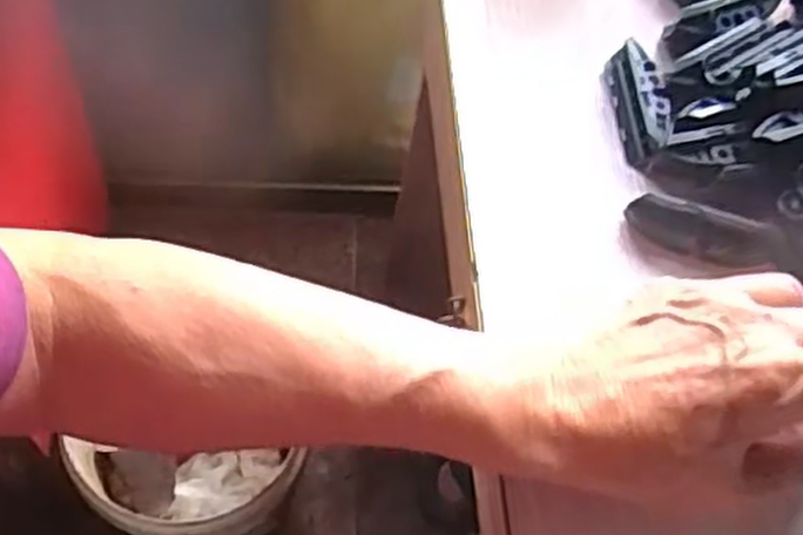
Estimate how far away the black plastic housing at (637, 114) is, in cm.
46.9
